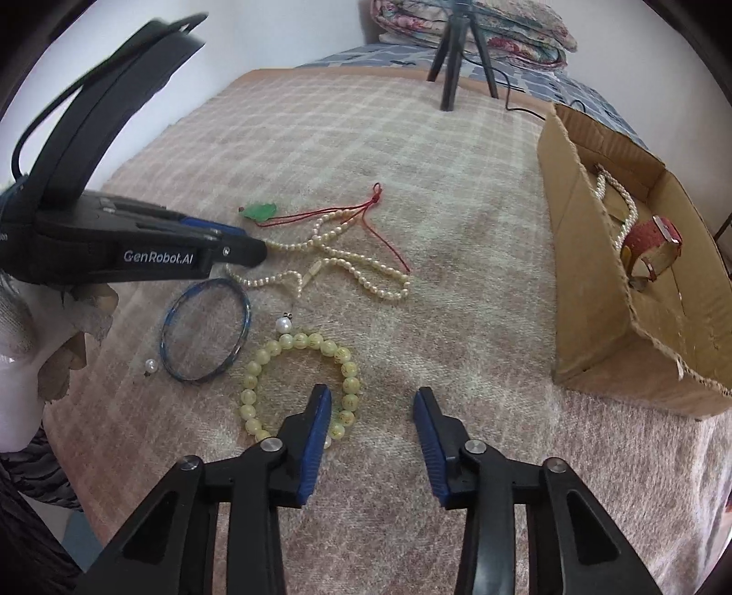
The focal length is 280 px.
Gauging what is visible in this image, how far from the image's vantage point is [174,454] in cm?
11.4

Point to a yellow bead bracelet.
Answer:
(298, 385)

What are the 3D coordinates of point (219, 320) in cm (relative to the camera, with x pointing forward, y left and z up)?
(15.0, 8.7, -0.1)

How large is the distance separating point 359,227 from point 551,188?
0.151 meters

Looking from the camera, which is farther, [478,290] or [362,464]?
[478,290]

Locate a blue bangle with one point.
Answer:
(206, 330)

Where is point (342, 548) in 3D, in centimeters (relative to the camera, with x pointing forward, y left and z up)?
(9.4, 1.1, -10.2)

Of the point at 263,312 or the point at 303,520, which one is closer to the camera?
the point at 303,520

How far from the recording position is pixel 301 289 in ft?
0.503

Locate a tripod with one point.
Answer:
(453, 55)

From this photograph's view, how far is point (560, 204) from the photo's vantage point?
5.71 inches

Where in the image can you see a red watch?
(654,247)

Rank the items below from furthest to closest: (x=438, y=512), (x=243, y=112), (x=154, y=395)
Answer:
1. (x=243, y=112)
2. (x=154, y=395)
3. (x=438, y=512)

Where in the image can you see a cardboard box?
(641,357)

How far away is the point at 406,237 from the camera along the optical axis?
16.5 centimetres

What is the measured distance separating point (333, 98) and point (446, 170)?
0.764ft

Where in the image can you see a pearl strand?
(618, 202)

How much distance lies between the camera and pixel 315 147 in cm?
22.7

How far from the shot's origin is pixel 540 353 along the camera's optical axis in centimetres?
12.8

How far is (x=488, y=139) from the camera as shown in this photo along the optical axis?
0.749 feet

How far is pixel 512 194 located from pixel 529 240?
49 millimetres

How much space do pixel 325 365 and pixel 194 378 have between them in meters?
0.078

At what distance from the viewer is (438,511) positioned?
0.099m
